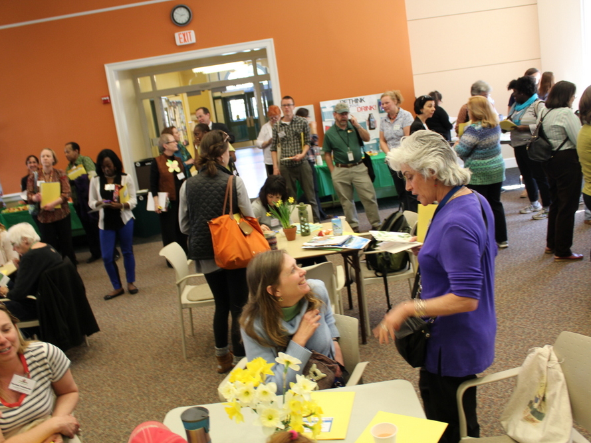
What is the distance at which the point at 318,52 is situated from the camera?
818cm

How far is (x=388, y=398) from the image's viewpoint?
1.72m

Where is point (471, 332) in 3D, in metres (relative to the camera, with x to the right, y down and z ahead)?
(0.59, 0.37, 1.73)

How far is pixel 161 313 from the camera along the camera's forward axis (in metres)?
4.75

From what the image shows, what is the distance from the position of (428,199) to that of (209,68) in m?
8.62

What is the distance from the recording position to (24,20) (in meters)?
8.07

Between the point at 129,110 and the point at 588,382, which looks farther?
the point at 129,110

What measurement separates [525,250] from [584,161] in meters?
1.73

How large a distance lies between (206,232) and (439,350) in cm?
178

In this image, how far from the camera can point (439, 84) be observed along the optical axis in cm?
901

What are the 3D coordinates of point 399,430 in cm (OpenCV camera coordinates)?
(31, 62, 152)

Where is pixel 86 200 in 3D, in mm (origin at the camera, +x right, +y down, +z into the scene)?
(-2905, -296, 7025)

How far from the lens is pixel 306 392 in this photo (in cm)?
119

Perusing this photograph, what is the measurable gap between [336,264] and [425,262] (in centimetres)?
353

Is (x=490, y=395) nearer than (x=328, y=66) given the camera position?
Yes

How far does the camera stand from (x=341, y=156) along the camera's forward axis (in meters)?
5.78

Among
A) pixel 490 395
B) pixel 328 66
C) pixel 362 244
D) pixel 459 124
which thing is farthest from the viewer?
pixel 328 66

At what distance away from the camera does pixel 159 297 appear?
519 cm

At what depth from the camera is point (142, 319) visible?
15.2 ft

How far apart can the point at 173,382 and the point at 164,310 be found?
147 centimetres

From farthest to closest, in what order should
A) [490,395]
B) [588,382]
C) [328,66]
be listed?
[328,66]
[490,395]
[588,382]

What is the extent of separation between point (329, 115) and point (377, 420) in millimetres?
7145
